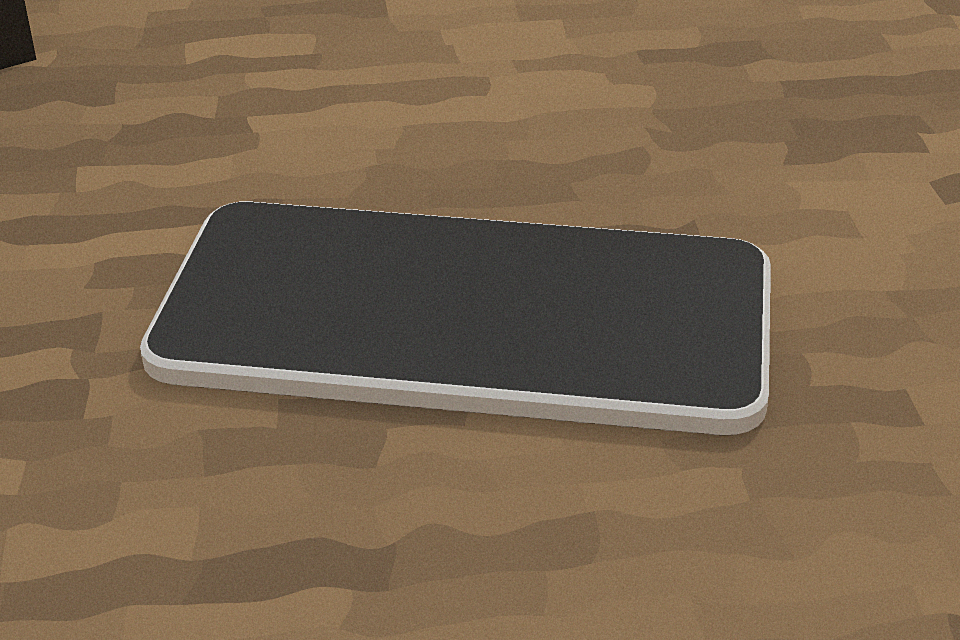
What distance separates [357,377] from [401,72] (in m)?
0.173

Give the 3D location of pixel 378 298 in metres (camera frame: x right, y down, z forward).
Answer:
(-0.027, -0.006, 0.419)

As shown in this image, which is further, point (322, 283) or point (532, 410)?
point (322, 283)

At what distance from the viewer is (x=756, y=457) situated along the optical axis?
1.245ft

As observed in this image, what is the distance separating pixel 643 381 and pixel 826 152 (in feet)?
0.455

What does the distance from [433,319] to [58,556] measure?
0.371 feet

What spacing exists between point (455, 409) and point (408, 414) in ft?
0.039

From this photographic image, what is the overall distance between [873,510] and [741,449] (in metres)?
0.035

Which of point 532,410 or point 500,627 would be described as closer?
point 500,627

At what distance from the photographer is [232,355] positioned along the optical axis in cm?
40.0

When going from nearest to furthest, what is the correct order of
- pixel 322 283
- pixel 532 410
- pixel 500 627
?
pixel 500 627, pixel 532 410, pixel 322 283

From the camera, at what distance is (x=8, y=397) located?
40.1 cm

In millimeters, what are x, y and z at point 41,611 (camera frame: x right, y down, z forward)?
(-95, 63, 343)

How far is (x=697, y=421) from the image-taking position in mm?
383

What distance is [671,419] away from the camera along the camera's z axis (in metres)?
0.383

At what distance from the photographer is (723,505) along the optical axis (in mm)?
367

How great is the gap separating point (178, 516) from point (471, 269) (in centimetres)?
11.0

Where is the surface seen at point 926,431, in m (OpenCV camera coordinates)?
(0.109, 0.027, 0.386)

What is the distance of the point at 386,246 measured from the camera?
0.438 metres

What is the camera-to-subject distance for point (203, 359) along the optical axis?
0.399 metres

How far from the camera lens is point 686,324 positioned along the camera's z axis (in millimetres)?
408

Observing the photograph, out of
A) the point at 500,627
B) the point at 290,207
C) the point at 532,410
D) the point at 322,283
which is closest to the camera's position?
the point at 500,627

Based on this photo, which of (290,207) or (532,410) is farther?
(290,207)
